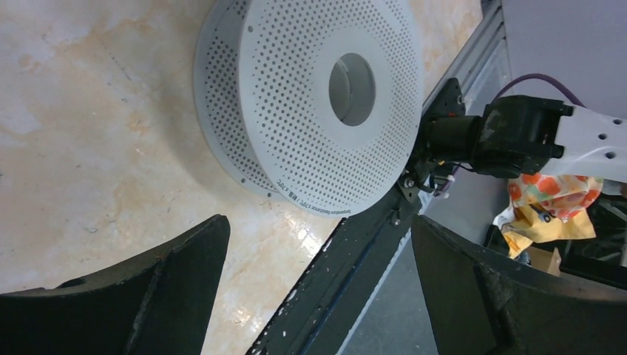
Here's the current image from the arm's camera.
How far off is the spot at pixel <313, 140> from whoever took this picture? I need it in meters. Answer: 0.222 m
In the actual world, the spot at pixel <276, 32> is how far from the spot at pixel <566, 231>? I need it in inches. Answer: 30.6 in
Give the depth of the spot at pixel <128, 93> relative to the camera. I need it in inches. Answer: 7.9 in
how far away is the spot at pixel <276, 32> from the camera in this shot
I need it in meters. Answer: 0.190 m
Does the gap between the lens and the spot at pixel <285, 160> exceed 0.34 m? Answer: no
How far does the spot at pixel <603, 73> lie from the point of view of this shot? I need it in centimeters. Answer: 55.3 cm
